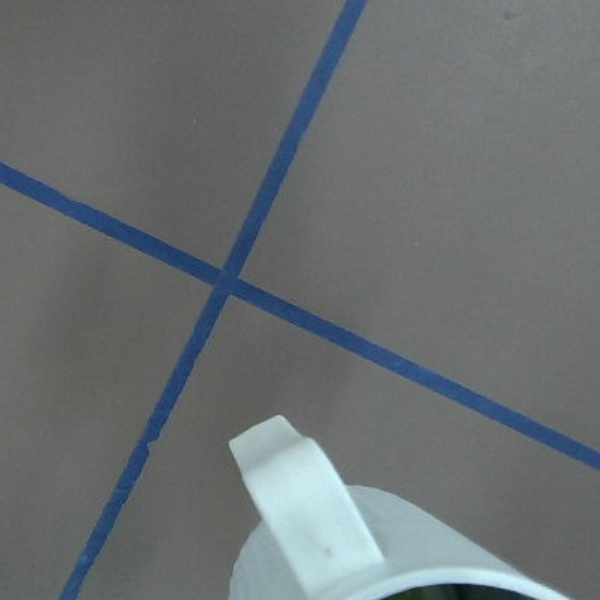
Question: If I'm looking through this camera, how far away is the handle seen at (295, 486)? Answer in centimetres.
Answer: The handle seen at (295, 486) sits about 14.7cm away.

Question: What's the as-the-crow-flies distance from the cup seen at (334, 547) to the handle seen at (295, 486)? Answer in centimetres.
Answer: Close to 1.5cm.

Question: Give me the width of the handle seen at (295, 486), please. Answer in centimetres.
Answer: It's about 1.8cm across.

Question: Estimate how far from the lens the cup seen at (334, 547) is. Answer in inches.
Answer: It's roughly 5.5in from the lens.

